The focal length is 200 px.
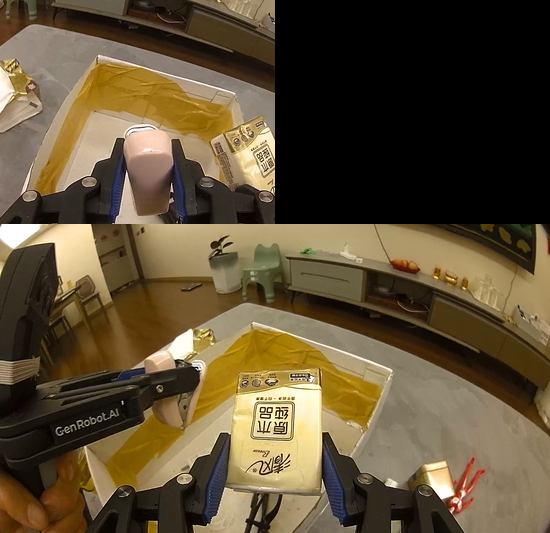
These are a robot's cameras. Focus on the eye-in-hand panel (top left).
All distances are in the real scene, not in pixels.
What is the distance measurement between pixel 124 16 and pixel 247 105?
4.032ft

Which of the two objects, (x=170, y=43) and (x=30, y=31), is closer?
(x=30, y=31)

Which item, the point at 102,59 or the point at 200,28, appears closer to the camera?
the point at 102,59

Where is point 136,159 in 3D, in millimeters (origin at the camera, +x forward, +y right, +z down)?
(92, -1, 22)

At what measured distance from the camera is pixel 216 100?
291 millimetres

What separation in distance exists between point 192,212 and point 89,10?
1.61 meters

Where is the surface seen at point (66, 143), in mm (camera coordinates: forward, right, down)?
(244, -92, 41)

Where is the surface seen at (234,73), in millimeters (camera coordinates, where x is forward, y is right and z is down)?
(1471, 798, -301)

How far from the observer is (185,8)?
5.088 ft

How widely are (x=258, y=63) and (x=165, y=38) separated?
1.00 meters

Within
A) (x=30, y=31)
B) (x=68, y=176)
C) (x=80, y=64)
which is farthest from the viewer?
(x=30, y=31)

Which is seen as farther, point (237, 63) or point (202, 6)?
point (237, 63)

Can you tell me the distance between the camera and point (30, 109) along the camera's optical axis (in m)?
0.31

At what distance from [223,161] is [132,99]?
0.20 m

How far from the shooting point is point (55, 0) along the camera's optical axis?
1.35 m

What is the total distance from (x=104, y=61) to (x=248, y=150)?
0.722 ft

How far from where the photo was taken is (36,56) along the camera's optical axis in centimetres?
43.6

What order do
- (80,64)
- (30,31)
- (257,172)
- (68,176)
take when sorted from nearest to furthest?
(257,172)
(68,176)
(80,64)
(30,31)

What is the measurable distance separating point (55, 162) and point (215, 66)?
4.950ft

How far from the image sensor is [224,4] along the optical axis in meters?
1.44

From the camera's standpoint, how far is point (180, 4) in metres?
1.52

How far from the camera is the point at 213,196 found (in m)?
0.07

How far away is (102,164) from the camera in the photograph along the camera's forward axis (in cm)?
9.6
